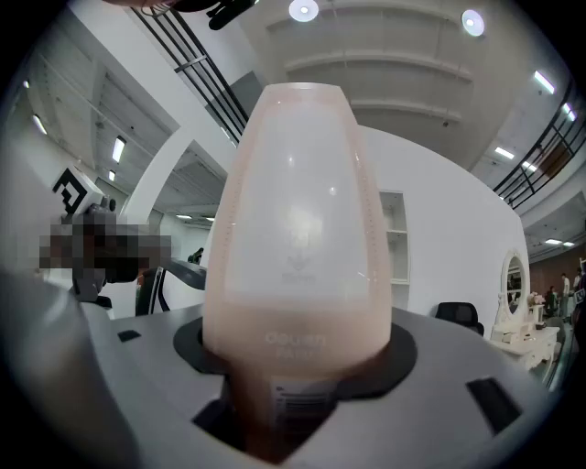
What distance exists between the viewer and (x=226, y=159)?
1863 millimetres

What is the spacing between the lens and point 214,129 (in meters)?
1.495

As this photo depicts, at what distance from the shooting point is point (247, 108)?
6.927 feet

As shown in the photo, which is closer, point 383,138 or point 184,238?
point 383,138

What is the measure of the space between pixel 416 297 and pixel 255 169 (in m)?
1.187

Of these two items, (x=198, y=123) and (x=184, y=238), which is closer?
(x=198, y=123)

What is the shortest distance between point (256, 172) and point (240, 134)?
3.078m

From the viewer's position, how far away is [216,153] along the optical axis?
1.658m

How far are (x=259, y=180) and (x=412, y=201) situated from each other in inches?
55.82

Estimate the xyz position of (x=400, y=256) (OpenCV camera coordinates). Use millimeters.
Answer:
(746, 165, 825)

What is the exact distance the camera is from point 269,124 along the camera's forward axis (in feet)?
0.295

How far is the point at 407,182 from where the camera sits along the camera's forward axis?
41.59 inches

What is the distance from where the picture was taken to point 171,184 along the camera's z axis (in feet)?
8.144

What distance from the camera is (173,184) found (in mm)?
2483

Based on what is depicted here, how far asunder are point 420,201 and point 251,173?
1.470 metres

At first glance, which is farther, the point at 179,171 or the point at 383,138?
the point at 179,171

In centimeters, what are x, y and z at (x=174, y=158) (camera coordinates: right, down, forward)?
(-124.8, -76.9, 107.6)

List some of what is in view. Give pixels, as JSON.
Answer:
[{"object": "box", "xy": [298, 230]}]
